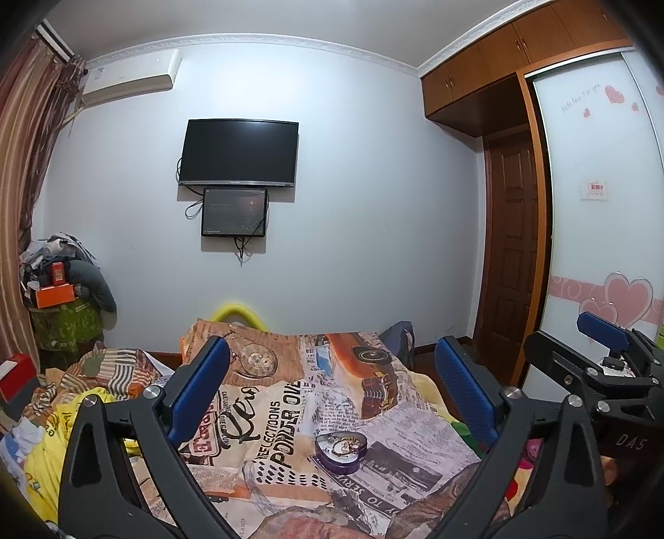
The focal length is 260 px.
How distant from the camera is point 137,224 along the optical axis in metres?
1.270

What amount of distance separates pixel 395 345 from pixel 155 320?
1.637 meters

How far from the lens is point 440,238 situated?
196.6 centimetres

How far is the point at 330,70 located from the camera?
1.517 meters

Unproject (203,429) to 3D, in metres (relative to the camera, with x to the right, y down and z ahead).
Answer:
(-0.272, 0.342, 0.407)

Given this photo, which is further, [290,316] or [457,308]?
[457,308]

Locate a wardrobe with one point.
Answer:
[602,207]

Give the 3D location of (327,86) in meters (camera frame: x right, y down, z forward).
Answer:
(-0.041, -1.330, 1.530)

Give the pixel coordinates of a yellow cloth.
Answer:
[50,431]

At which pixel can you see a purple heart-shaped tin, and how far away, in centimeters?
(341, 451), 39.0 centimeters

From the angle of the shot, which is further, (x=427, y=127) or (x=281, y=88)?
(x=427, y=127)

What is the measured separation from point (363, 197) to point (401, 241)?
1.449 feet

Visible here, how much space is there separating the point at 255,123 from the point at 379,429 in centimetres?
165.3

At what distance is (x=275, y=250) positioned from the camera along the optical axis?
1.583 m

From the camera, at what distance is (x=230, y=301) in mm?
1531

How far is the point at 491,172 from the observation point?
74.67 inches

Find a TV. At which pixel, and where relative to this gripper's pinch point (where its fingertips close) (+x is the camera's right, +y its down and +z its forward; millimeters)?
(239,154), offset (-567, -722, 1236)

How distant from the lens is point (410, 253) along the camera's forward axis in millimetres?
1887

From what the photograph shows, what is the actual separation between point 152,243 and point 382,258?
5.202ft

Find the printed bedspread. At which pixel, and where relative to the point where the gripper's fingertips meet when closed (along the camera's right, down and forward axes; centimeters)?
(286, 398), offset (-10.9, 27.9, 41.5)

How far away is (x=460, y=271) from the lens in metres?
2.086
